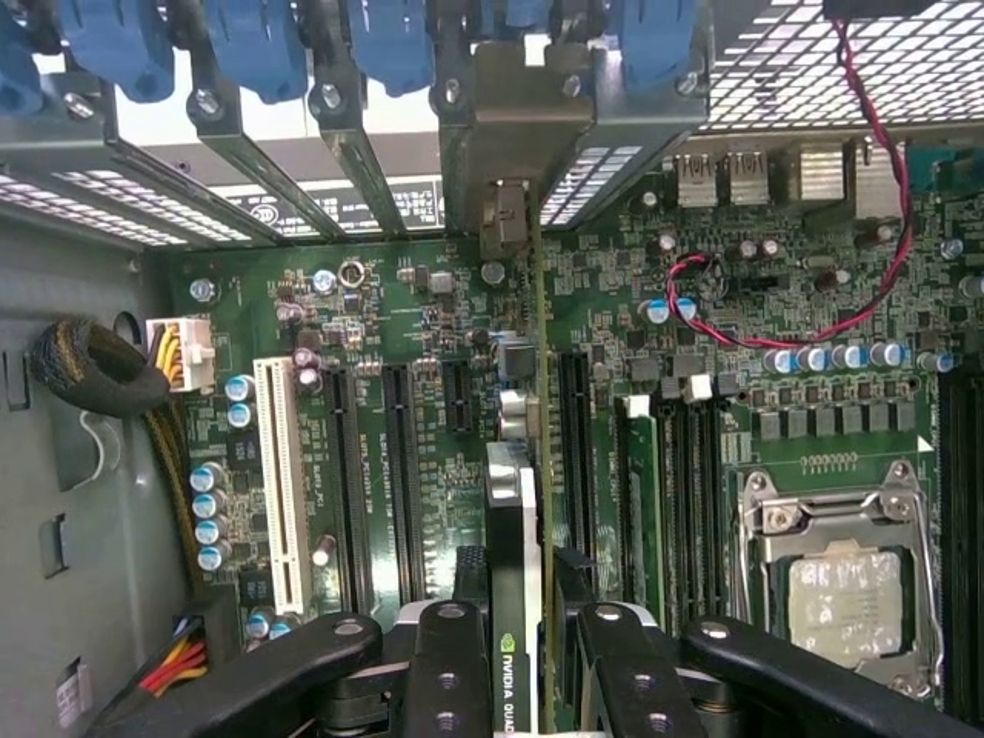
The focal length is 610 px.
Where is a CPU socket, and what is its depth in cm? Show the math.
Pixel: (838, 592)
Edge pixels: (742, 591), (931, 577)
Size in the image = √((931 − 742)² + (591 − 577)²) = 190 px
Real size ≈ 7.2 cm
Depth = focal length × real size / size in the image = 610 × 7.2 / 190 = 23.1 cm
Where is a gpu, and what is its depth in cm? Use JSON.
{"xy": [515, 509], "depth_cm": 13.1}
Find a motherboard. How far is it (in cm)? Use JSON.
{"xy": [400, 306], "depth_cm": 21.2}
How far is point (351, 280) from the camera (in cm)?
21.0
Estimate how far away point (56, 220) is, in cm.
14.8
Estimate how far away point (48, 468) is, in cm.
15.1
